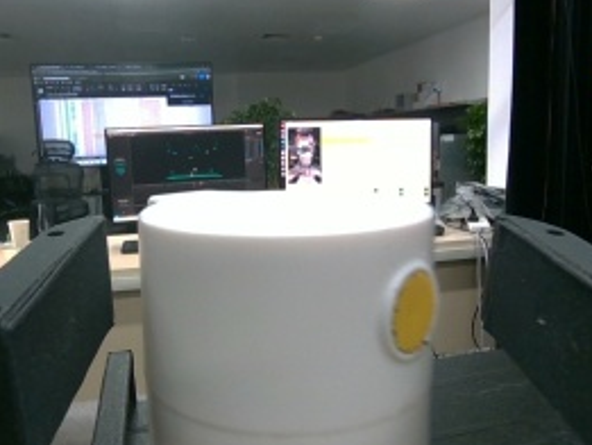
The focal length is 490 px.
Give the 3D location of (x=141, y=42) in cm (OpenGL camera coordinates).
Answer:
(-156.5, 182.9, -480.6)

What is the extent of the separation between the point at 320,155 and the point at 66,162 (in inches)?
87.74

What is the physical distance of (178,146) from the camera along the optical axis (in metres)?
1.60

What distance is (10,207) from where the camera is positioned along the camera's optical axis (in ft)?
16.75

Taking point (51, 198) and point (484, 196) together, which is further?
point (51, 198)

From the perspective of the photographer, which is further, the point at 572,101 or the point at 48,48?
the point at 48,48

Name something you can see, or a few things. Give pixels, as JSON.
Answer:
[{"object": "white lid", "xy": [277, 318]}]

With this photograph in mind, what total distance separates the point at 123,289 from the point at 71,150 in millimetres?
2528

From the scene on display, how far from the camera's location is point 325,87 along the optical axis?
6.41 metres

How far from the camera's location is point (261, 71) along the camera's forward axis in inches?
240.34

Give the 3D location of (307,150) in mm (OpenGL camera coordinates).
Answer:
(38, 260, -1790)

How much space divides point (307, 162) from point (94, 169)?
91.73 inches

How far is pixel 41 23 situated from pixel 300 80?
3157 mm

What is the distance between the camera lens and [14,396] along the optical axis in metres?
0.07

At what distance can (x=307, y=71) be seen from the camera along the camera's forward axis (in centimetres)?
631.0

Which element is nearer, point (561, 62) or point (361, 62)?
point (561, 62)

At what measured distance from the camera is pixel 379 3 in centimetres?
440.7

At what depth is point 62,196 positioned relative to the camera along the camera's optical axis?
3.27m
